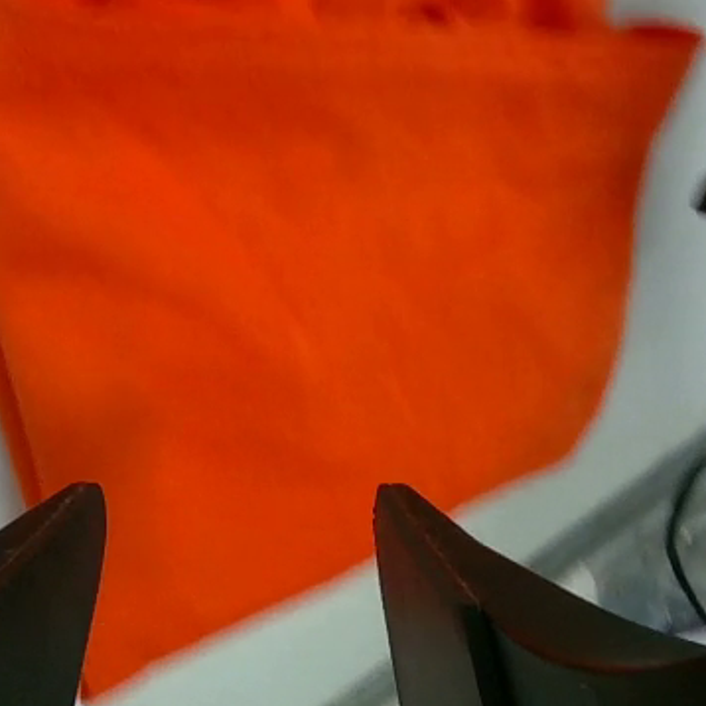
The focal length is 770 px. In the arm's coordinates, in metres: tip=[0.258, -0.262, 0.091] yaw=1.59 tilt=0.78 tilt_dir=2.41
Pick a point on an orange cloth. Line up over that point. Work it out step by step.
Orange cloth: pixel (286, 196)
Where the gripper would land: (96, 402)
Offset right in the picture: about 0.062 m
Offset up in the picture: about 0.051 m
Picture right, in the arm's axes = (cos(yaw), sin(yaw)) = (cos(1.59), sin(1.59)) = (-0.019, 1.000)
Picture up, in the arm's axes = (-sin(yaw), cos(yaw)) = (-1.000, -0.019)
Move = offset right * picture right + offset up * picture up = 0.062 * (-0.019, 1.000) + 0.051 * (-1.000, -0.019) = (-0.052, 0.061) m
New position = tip + move = (0.258, -0.262) + (-0.052, 0.061) = (0.206, -0.201) m
Distance to move = sqrt((-0.052)^2 + 0.061^2) = 0.080 m
Lined up to begin with (within 0.02 m)? 0.080 >= 0.02, so no
